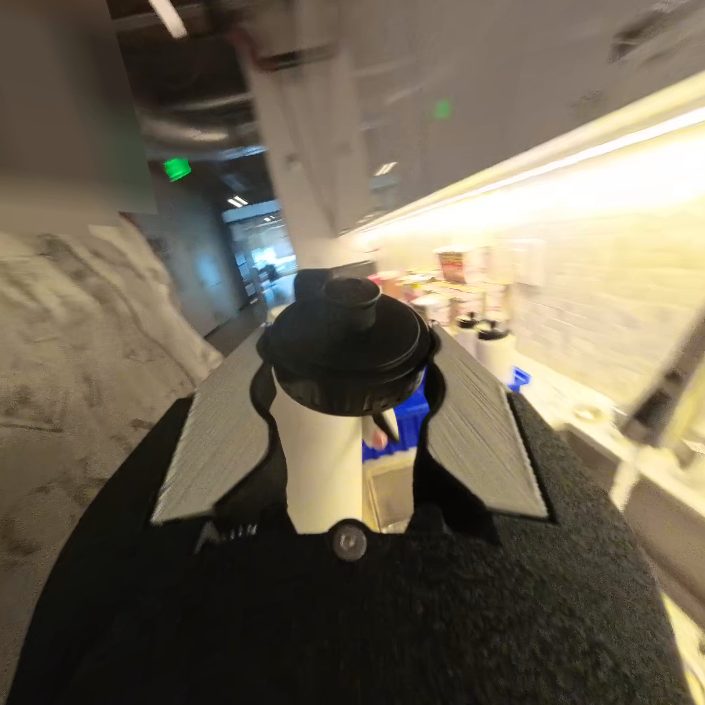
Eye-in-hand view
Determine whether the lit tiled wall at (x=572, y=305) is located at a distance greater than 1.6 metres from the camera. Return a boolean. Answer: false
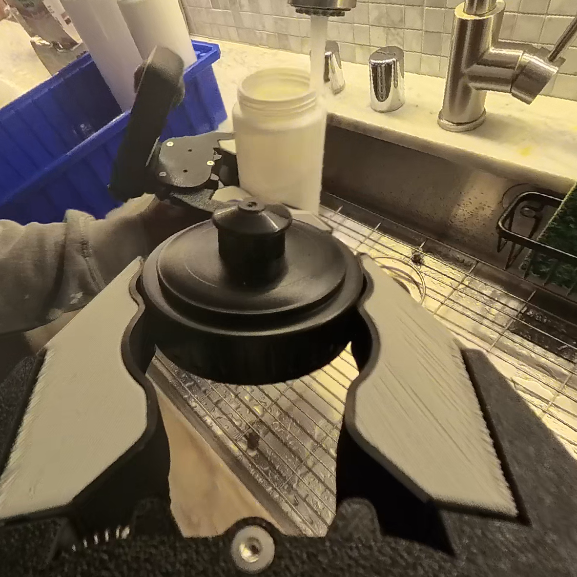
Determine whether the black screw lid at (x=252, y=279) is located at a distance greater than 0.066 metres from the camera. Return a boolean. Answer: true
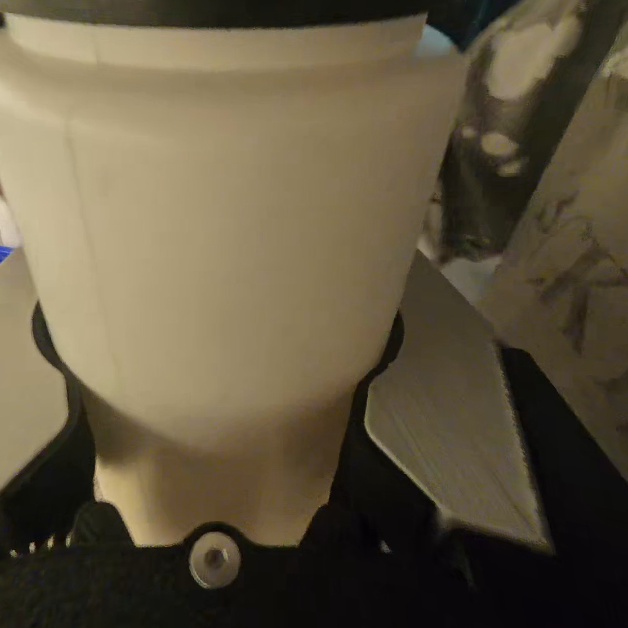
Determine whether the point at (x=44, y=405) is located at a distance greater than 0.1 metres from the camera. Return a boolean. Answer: false
